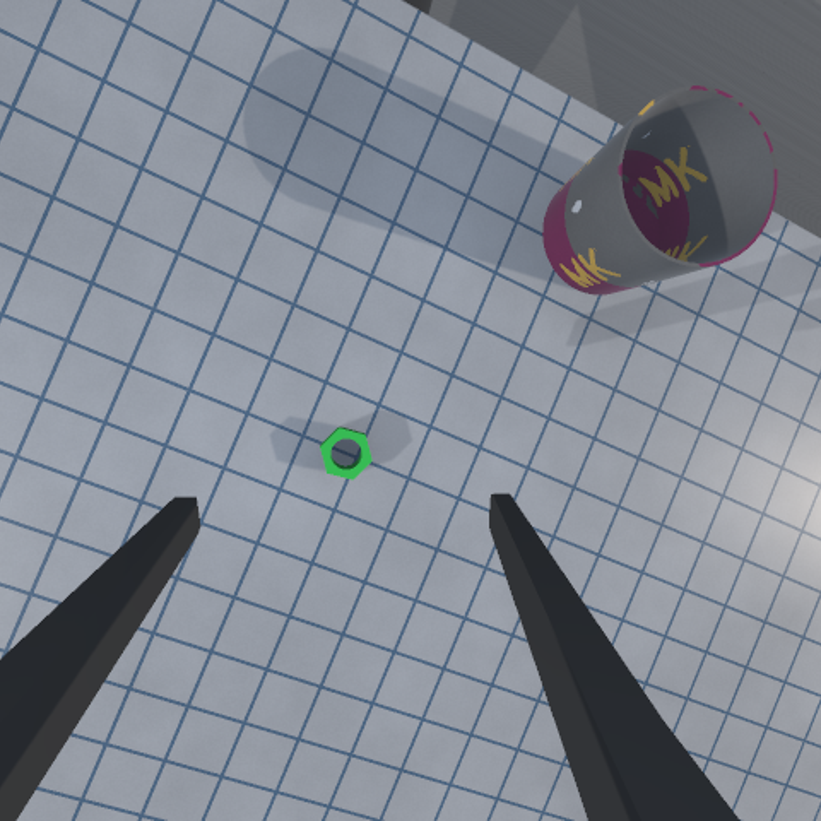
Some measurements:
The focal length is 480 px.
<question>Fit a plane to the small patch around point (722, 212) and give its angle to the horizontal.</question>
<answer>88 deg.</answer>
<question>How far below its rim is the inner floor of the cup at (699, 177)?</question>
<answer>5 centimetres.</answer>
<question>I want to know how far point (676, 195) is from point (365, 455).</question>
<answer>14 centimetres.</answer>
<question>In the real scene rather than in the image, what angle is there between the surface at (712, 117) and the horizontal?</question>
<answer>89 deg.</answer>
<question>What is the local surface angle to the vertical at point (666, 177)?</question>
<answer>2 deg.</answer>
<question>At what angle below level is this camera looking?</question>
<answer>80 deg.</answer>
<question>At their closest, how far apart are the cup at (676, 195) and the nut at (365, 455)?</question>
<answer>9 centimetres.</answer>
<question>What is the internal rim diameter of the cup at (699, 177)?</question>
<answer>5 centimetres.</answer>
